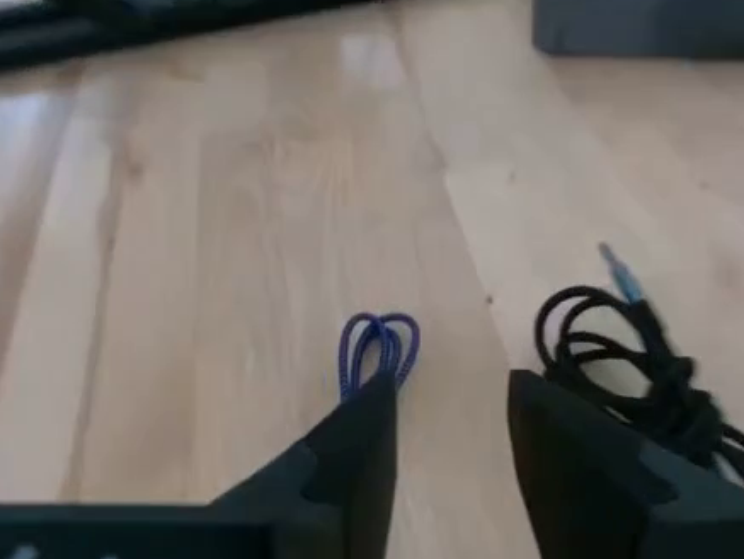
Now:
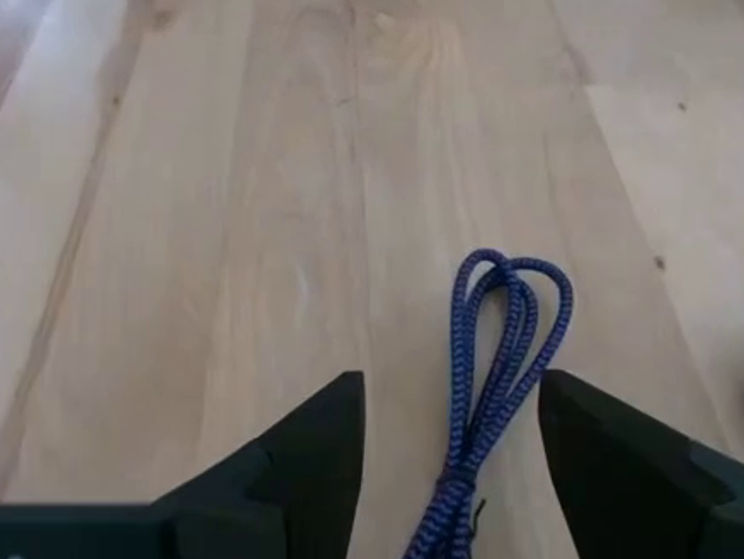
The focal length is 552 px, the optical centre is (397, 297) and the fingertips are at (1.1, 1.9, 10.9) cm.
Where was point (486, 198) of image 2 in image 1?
[369, 269]
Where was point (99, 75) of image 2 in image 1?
[96, 224]
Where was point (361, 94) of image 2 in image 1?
[281, 207]
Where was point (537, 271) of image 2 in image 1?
[399, 321]
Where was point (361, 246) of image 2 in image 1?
[285, 320]
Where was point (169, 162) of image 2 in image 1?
[152, 283]
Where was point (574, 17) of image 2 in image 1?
[439, 118]
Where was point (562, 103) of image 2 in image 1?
[425, 188]
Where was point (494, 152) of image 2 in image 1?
[375, 235]
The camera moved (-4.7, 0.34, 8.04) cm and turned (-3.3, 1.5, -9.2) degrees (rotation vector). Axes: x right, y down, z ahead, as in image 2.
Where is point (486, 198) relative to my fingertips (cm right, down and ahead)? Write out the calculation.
In image 1: (369, 269)
Lens distortion: small
Without the rotation = (369, 269) rotated by (3.3, -1.5, 9.2) degrees = (362, 232)
Parallax in x = 362 - 486 = -124 px
Pixels from centre = 362 - 397 = -35 px
Depth = (focal length · move right - pixels from centre · move ahead) / parallax = (552 · (-4.7) - (-35) · 8.04) / (-124) = (-2594.4 - (-281.4)) / (-124) = -2313 / (-124) = 18.7 cm
Right of the camera = (x - centre x) · depth / focal length = (486 - 397) · 18.7 / 552 = 3.0 cm
Down from the camera = (y - centre y) · depth / focal length = (198 - 297) · 18.7 / 552 = -3.4 cm
Offset = (right, down, depth) - fingertips = (3.0, -3.4, 18.7) - (1.1, 1.9, 10.9) = (1.9, -5.3, 7.8) cm
If I closed now, would that point be between the fingertips? no
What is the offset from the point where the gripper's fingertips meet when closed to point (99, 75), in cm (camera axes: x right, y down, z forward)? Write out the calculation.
In image 1: (96, 224)
Lens distortion: small
Without the rotation = (96, 224) rotated by (3.3, -1.5, 9.2) degrees = (92, 140)
Parallax in y = 140 - 75 = 65 px
Pixels from centre = 140 - 297 = -157 px
Depth = (focal length · move down - pixels from centre · move ahead) / parallax = (552 · 0.34 - (-157) · 8.04) / 65 = (187.68 - (-1262.28)) / 65 = 1449.96 / 65 = 22.3 cm
Right of the camera ≈ -12.2 cm
Down from the camera ≈ -9.0 cm
Offset = (right, down, depth) - fingertips = (-12.2, -9.0, 22.3) - (1.1, 1.9, 10.9) = (-13.3, -10.9, 11.4) cm
If I closed now, would that point be between the fingertips? no
